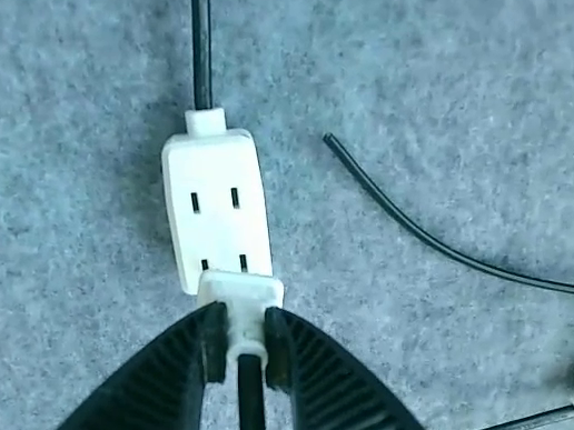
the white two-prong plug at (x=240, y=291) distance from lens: 13 centimeters
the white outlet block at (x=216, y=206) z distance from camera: 15 centimeters
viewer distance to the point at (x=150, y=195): 16 centimeters
